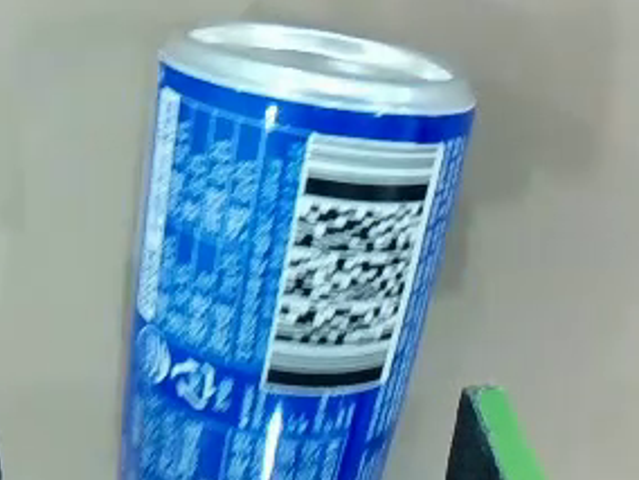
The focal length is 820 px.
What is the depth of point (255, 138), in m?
0.112
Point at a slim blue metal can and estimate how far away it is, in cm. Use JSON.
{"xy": [286, 402], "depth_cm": 12.6}
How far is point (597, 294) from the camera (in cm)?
17.3
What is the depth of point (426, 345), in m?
0.181
